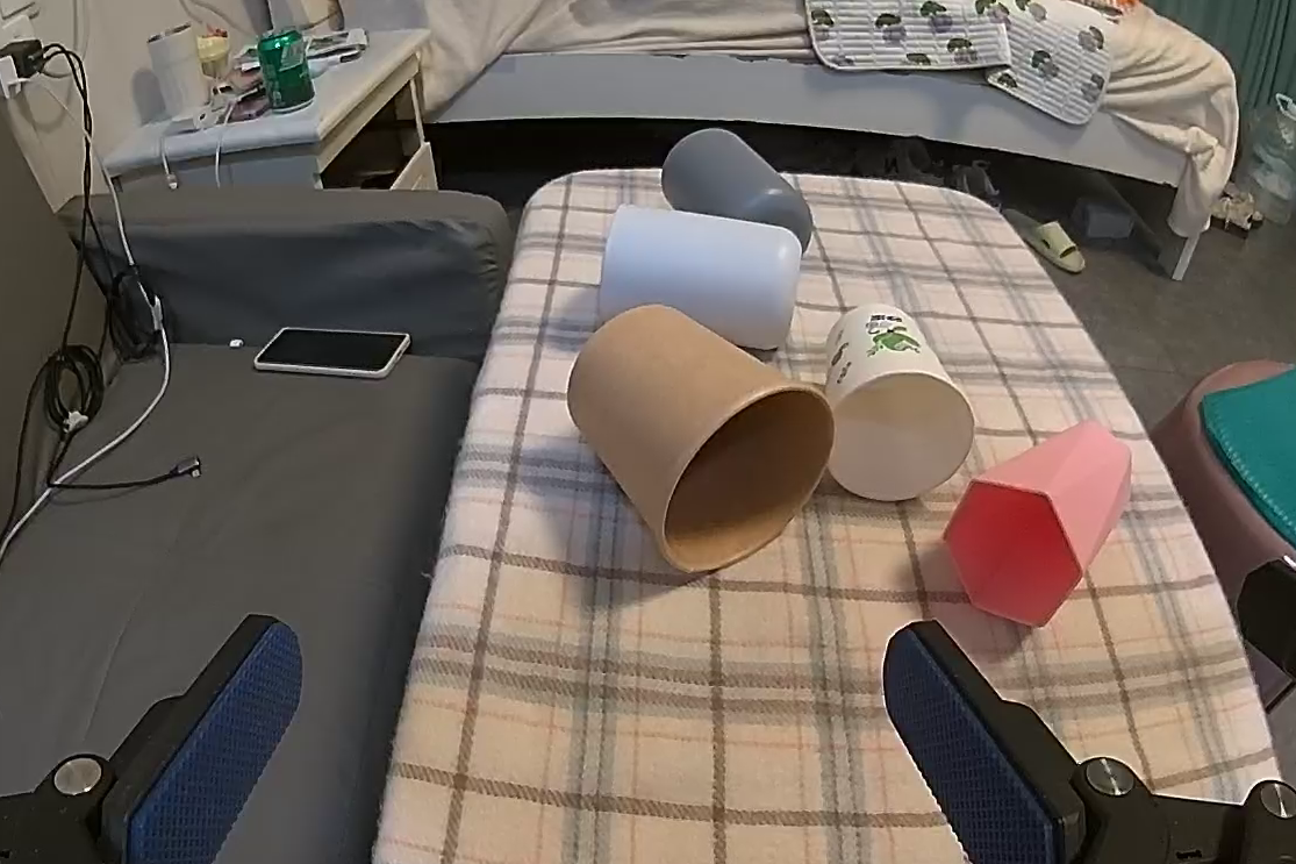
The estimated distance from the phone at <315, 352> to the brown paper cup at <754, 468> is 544 millimeters.
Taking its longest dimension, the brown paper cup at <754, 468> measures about 115 millimeters.
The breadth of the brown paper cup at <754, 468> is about 74 millimeters.
